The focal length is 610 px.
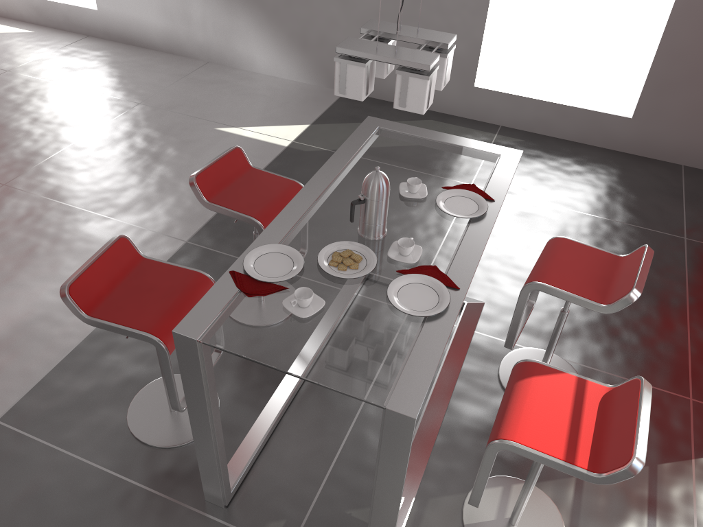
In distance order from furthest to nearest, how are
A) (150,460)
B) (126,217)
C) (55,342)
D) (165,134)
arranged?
(165,134)
(126,217)
(55,342)
(150,460)

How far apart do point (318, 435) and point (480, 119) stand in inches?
141

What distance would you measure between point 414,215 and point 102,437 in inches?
67.2

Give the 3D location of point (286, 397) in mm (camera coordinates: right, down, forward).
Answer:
(-309, 639, 2896)

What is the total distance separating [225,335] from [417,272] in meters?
0.71

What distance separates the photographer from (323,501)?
2548 mm

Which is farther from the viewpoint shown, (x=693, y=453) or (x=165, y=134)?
(x=165, y=134)

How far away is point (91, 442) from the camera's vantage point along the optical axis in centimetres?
271

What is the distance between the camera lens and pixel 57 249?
12.3 feet

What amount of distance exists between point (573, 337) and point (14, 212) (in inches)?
142

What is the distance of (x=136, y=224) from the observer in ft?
13.1

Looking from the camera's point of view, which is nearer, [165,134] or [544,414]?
[544,414]

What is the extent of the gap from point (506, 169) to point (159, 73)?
4276mm

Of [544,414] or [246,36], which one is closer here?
[544,414]

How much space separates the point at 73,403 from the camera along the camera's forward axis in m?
2.87

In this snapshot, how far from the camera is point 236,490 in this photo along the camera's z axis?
255 cm

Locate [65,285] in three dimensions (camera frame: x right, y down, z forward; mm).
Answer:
(-1057, 82, 2251)

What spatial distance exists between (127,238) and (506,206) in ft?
9.07

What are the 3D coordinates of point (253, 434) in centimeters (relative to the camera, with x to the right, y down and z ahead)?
(-44, 77, 276)

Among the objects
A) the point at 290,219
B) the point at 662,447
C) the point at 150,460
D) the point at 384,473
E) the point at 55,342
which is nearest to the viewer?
the point at 384,473

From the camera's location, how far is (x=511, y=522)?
2.49 meters

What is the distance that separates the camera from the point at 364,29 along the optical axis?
6.51 feet

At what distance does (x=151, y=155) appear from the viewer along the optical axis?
4676 millimetres
